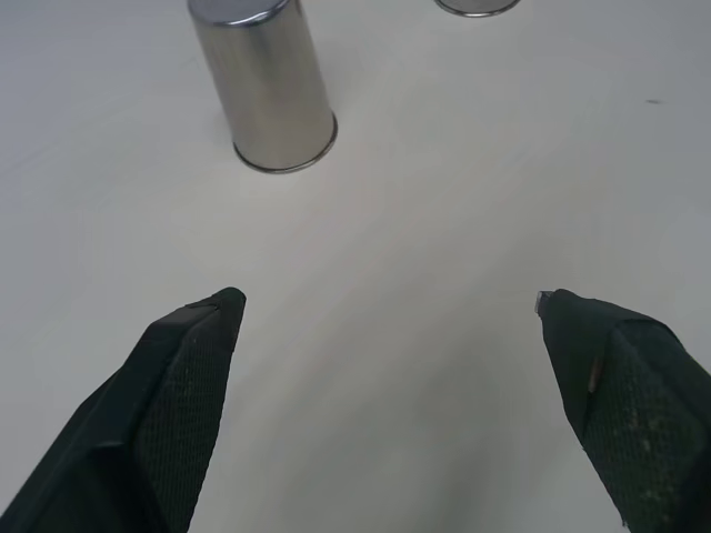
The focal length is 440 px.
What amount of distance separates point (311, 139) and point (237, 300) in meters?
0.154

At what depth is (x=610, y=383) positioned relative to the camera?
0.233 ft

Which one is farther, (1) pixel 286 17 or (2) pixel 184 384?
(1) pixel 286 17

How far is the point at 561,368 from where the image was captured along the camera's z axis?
8.8cm

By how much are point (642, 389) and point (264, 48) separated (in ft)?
0.600

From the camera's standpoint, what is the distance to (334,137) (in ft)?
0.809

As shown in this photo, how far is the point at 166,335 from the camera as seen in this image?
0.071m

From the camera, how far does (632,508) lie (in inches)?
2.63

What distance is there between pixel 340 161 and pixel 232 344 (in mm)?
166

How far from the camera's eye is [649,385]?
2.48 inches

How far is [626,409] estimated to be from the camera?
0.068m

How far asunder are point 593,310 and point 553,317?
0.044 feet

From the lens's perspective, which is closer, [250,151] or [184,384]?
[184,384]

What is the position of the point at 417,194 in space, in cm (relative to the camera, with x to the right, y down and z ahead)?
(3.1, -3.8, 22.4)

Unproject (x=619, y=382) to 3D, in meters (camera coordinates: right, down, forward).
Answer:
(0.042, 0.018, 0.069)

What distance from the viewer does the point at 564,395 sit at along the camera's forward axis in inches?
3.40

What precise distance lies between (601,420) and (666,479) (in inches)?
0.53

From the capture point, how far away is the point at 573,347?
0.083m

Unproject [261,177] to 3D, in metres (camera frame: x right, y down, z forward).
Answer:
(-0.052, -0.051, 0.244)

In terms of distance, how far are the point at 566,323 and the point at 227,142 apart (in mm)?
225

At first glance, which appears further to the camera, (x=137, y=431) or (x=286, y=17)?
(x=286, y=17)
